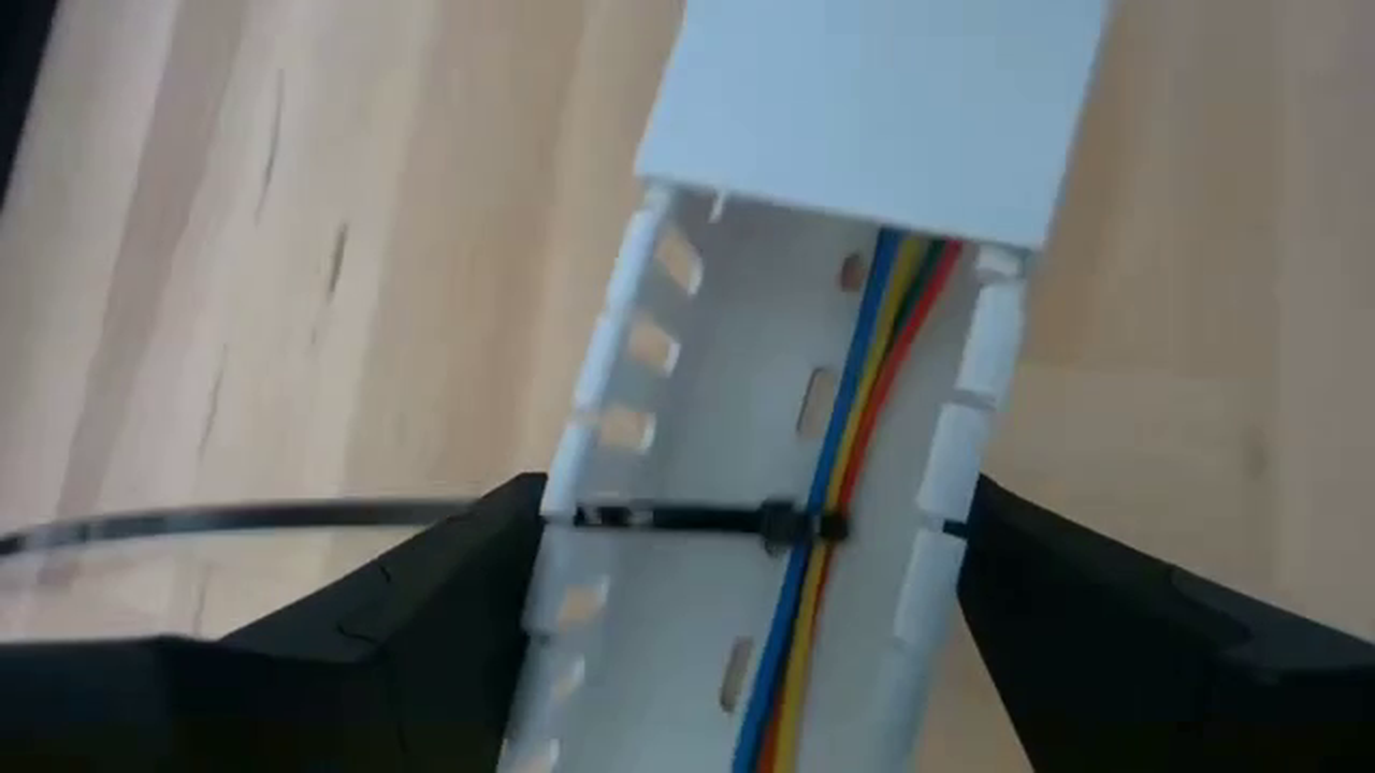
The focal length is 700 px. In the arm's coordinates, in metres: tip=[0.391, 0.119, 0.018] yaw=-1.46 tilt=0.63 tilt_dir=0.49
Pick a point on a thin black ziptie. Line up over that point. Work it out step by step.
Thin black ziptie: pixel (643, 518)
Going straight down, the gripper lands at: (762, 516)
Gap right in the image: about -0.017 m
Gap up in the image: about -0.001 m
Image right, in the arm's axes = (cos(yaw), sin(yaw)) = (cos(-1.46), sin(-1.46)) = (0.111, -0.994)
Image up, in the arm's axes = (-sin(yaw), cos(yaw)) = (0.994, 0.111)
Move = gap right * image right + gap up * image up = -0.017 * (0.111, -0.994) + (-0.001) * (0.994, 0.111) = (-0.003, 0.017) m
New position = tip + move = (0.391, 0.119) + (-0.003, 0.017) = (0.388, 0.136) m
Length of the move = sqrt((-0.003)^2 + 0.017^2) = 0.017 m
Lined up to begin with (within 0.02 m)? 0.017 < 0.02, so yes
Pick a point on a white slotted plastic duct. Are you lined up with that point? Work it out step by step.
White slotted plastic duct: pixel (710, 430)
Going straight down, the gripper lands at: (762, 516)
Gap right in the image: about -0.008 m
Gap up in the image: about 0.014 m
Image right, in the arm's axes = (cos(yaw), sin(yaw)) = (cos(-1.46), sin(-1.46)) = (0.111, -0.994)
Image up, in the arm's axes = (-sin(yaw), cos(yaw)) = (0.994, 0.111)
Move = gap right * image right + gap up * image up = -0.008 * (0.111, -0.994) + 0.014 * (0.994, 0.111) = (0.013, 0.010) m
New position = tip + move = (0.391, 0.119) + (0.013, 0.010) = (0.404, 0.129) m
Length of the move = sqrt(0.013^2 + 0.010^2) = 0.016 m
Lined up (within 0.02 m)? 0.016 < 0.02, so yes
